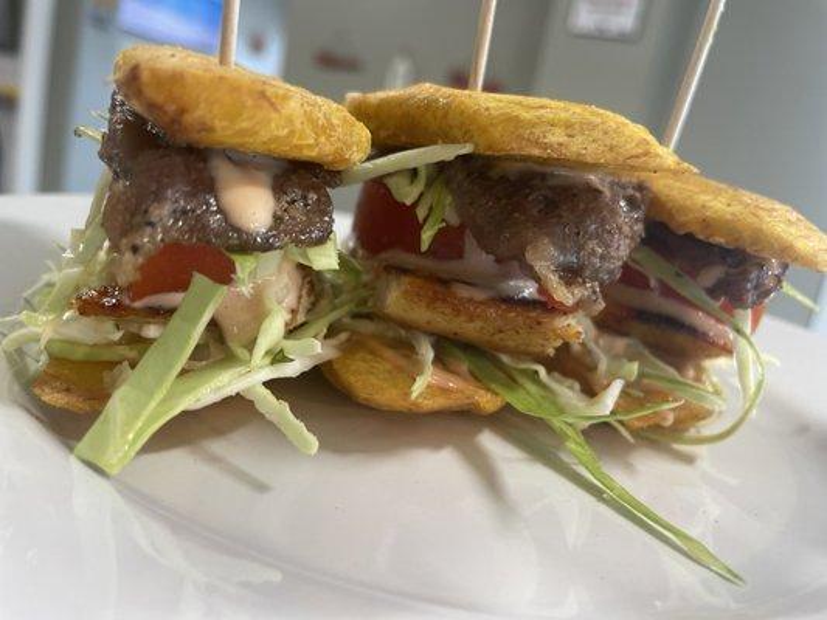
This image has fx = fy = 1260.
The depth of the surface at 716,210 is 0.273 m.
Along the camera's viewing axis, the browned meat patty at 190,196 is 0.231 m out.
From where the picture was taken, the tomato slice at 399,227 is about 0.286 m away.
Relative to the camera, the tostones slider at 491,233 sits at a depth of 0.267 m.
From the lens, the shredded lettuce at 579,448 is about 0.262 m away.
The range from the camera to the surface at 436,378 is 0.265 m.
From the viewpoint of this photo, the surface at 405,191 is 0.270 m away.
